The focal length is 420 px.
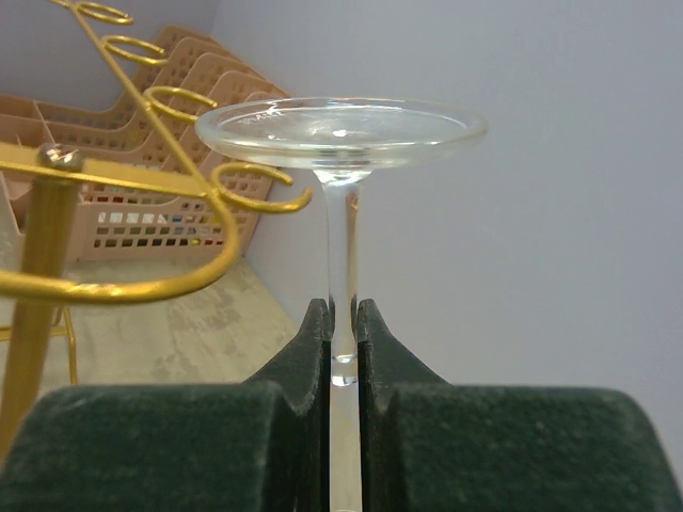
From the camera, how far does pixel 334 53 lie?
57.9cm

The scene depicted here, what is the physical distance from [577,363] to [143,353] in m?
0.451

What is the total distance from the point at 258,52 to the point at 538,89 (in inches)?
19.06

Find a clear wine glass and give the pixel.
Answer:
(338, 133)

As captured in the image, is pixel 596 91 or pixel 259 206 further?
pixel 596 91

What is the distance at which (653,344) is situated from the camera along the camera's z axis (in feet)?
1.099

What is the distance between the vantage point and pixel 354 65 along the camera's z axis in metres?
0.552

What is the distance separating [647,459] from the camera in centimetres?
3.2

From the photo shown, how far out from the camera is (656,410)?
1.096 feet

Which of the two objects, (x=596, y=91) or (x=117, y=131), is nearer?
(x=596, y=91)

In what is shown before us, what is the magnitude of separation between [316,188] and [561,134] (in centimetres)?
33.0

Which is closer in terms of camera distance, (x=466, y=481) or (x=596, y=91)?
(x=466, y=481)

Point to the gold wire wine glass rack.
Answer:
[37,277]

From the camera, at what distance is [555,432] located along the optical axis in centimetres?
3.2

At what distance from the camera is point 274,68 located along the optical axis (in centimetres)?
66.7

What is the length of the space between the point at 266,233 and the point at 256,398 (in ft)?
2.198

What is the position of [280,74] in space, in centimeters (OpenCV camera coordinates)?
(-10.8, -29.7, 65.9)

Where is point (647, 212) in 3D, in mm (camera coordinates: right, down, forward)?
(243, -40, 337)

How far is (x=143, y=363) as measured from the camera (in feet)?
1.516
